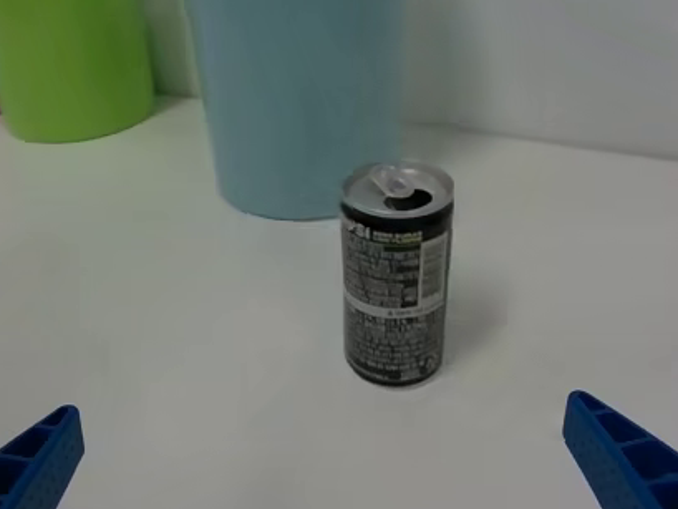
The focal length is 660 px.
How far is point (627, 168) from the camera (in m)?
0.52
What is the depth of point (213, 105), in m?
0.46
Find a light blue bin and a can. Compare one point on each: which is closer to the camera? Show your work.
Light blue bin: pixel (292, 32), depth ~ 40.1 cm
Can: pixel (398, 274), depth ~ 28.7 cm
Comparison: 28.7 < 40.1
Answer: can
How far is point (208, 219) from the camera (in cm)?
48.2
